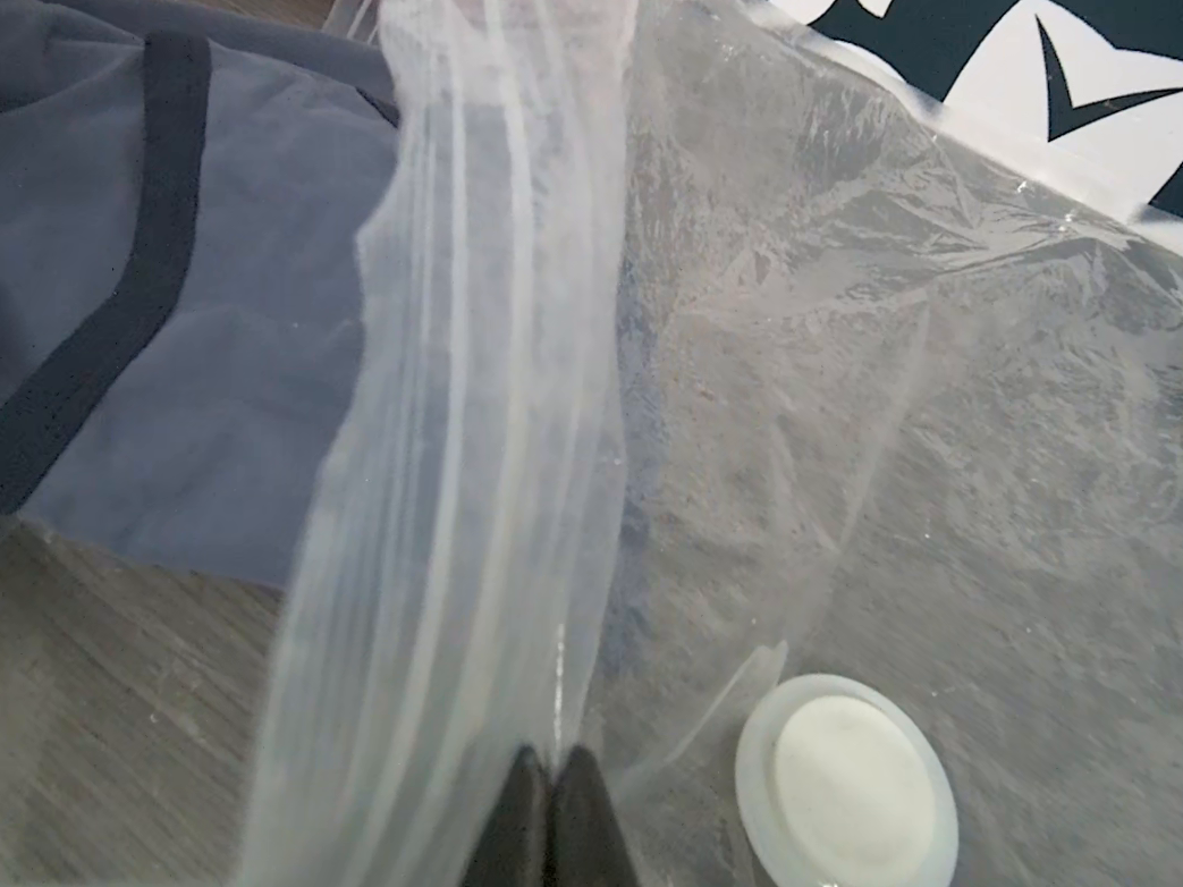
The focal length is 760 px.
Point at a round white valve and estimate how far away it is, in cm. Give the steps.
Position in the image: (846, 821)
Opposite edges: (758, 861), (933, 750)
Size in the image = sqrt((933 - 758)^2 + (861 - 750)^2) = 207 px
Real size ≈ 5.5 cm
Distance from the camera = focal length * real size / size in the image = 760 * 5.5 / 207 = 20.2 cm
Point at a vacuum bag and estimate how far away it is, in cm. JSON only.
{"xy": [875, 368], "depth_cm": 29.4}
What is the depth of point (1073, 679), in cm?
22.8
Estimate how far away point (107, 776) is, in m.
0.172
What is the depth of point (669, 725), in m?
0.200
